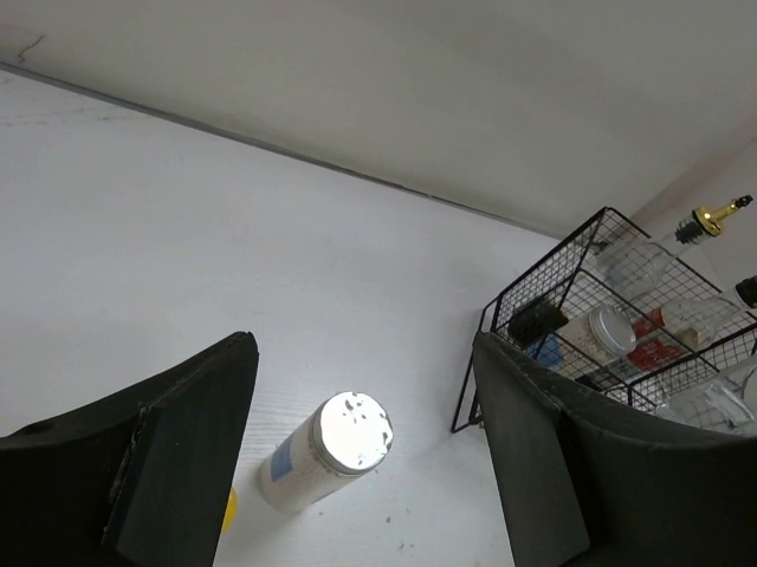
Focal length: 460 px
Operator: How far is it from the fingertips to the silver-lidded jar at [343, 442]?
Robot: 7 inches.
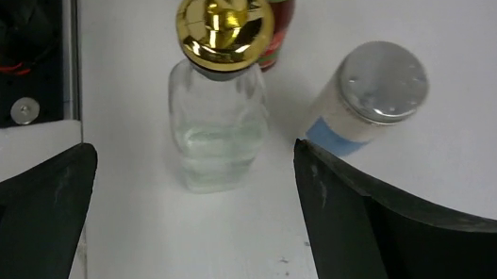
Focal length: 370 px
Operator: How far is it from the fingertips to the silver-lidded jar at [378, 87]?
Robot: 6 inches.
